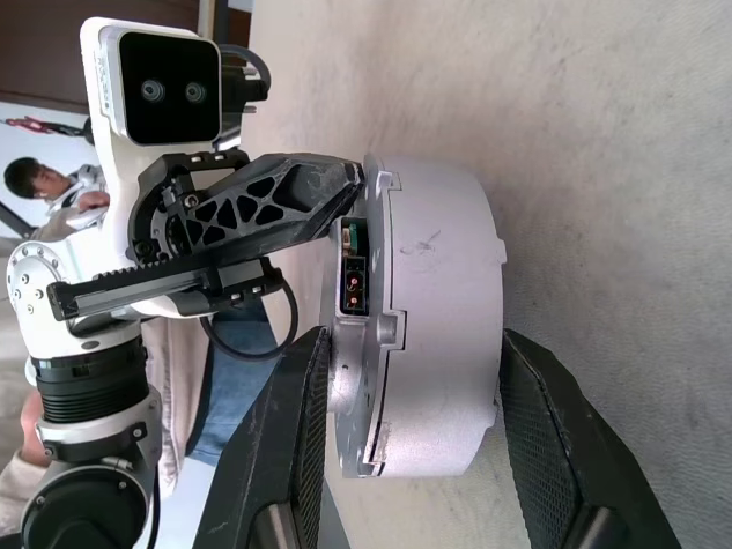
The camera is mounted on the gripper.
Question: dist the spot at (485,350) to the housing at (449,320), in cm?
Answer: Roughly 0.9 centimetres in a straight line.

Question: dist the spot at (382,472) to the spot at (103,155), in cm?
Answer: Roughly 15.4 centimetres in a straight line.

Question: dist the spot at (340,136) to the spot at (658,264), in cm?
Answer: Roughly 21.3 centimetres in a straight line.

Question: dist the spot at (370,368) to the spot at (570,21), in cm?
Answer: Roughly 10.2 centimetres in a straight line.

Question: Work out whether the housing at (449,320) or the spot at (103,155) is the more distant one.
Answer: It's the spot at (103,155).

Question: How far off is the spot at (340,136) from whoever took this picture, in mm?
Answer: Depth: 274 millimetres.

